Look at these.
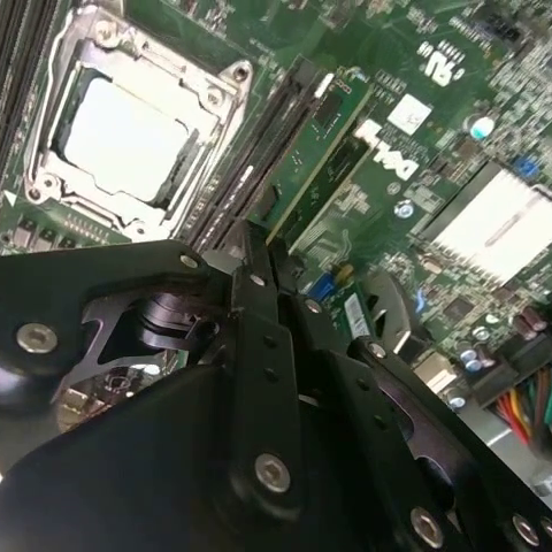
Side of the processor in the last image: left.
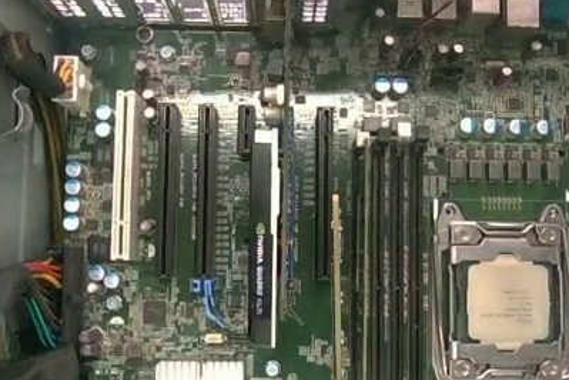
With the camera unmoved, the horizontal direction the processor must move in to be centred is left.
